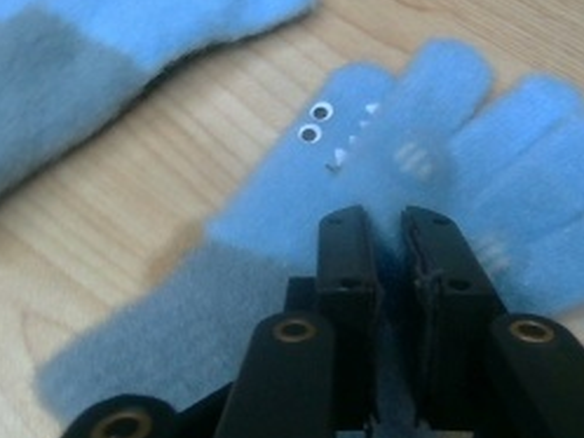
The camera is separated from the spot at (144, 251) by 120mm.
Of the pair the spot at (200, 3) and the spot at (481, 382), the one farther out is the spot at (200, 3).
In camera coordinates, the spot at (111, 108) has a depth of 130mm.
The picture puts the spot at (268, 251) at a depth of 98mm.
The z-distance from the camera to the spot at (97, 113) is 129mm.
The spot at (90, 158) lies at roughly 131mm from the camera.
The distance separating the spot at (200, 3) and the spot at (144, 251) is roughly 66mm.
